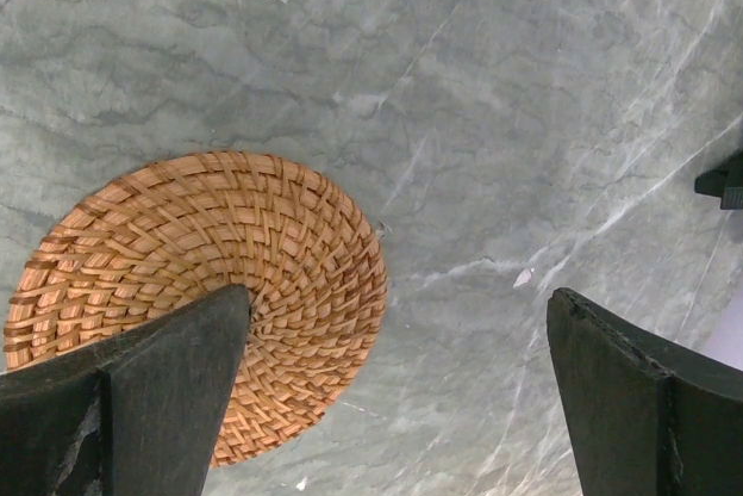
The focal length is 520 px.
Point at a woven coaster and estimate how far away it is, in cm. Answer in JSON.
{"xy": [216, 218], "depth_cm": 14.4}
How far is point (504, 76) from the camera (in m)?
0.181
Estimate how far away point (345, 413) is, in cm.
20.0
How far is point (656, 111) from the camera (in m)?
0.231
